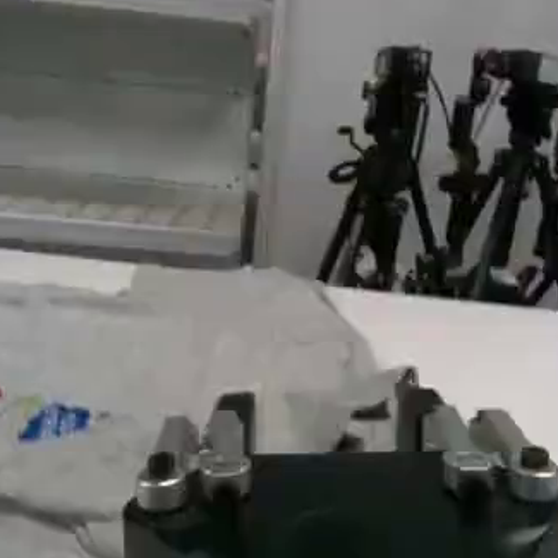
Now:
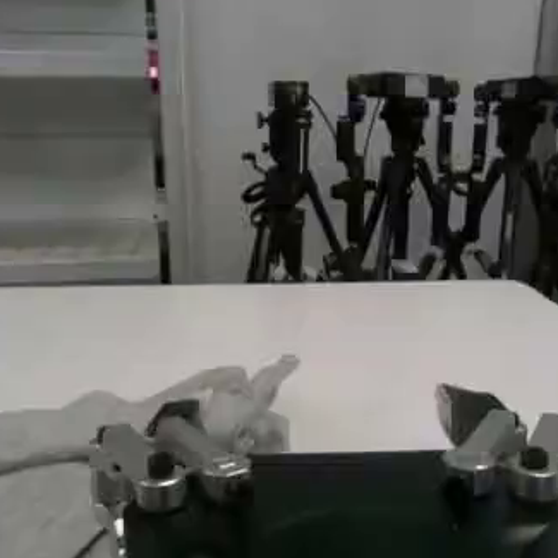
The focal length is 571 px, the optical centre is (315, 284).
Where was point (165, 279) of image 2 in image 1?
[247, 258]
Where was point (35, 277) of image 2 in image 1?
[99, 239]
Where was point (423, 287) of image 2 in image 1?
out of view
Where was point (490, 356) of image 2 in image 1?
out of view
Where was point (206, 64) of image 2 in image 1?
[305, 23]
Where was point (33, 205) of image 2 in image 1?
[102, 157]
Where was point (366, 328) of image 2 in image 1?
[541, 377]
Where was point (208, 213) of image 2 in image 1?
[285, 189]
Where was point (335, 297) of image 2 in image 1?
[482, 322]
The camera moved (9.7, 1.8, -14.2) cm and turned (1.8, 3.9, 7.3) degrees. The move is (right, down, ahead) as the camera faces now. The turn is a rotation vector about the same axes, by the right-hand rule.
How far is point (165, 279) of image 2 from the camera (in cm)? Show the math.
Match in image 1: (247, 258)
Lens distortion: small
With the camera's turn undone = (247, 258) rotated by (-1.8, -3.9, -7.3) degrees = (206, 287)
Disparity in x = 206 - 165 = 41 px
Pixels from centre = 206 - 315 = -109 px
Depth = (focal length * move right - pixels from centre * move ahead) / disparity = (571 * 9.7 - (-109) * (-14.2)) / 41 = (5538.7 - 1547.8) / 41 = 3990.9 / 41 = 97.3 cm
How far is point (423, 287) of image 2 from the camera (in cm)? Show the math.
Match in image 1: out of view, so can't triangulate
Depth by eye ~ 70.8 cm
